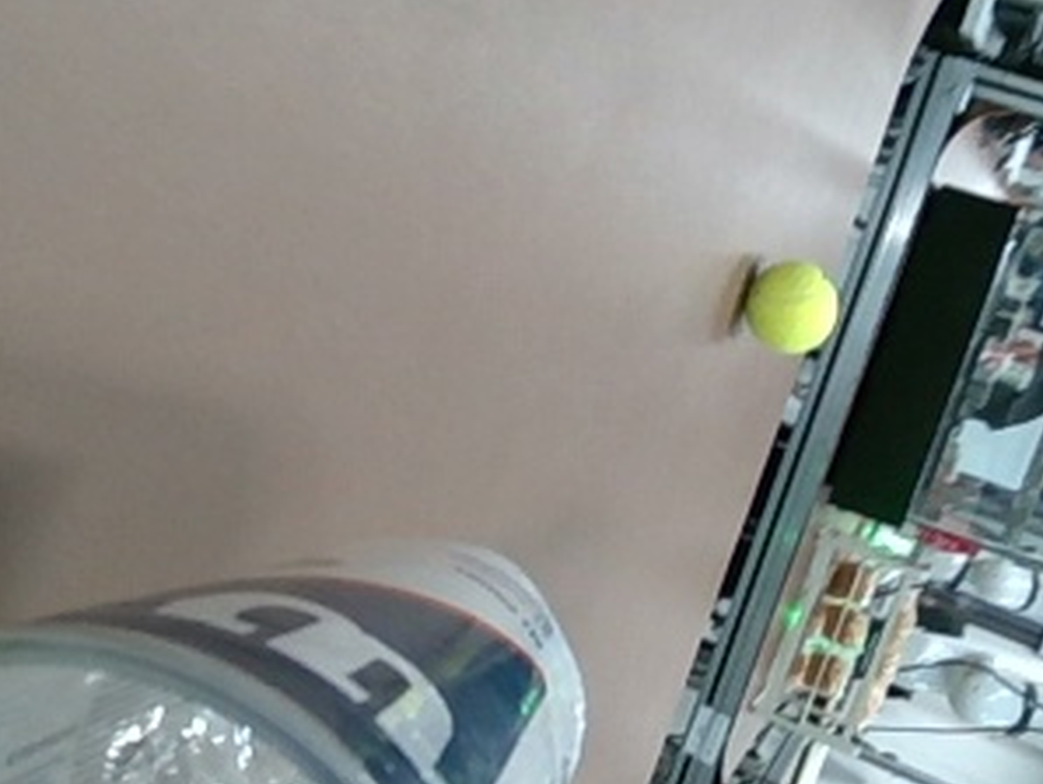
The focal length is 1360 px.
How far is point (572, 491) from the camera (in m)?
0.76
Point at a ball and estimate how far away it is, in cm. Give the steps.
Position in the image: (789, 302)
Opposite edges: (743, 309), (838, 309)
Size in the image = 838 - 743 = 95 px
Physical size ≈ 6.9 cm
Distance from the camera = focal length * physical size / size in the image = 1360 * 6.9 / 95 = 98.8 cm
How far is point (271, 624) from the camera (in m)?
0.15
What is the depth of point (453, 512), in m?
0.59
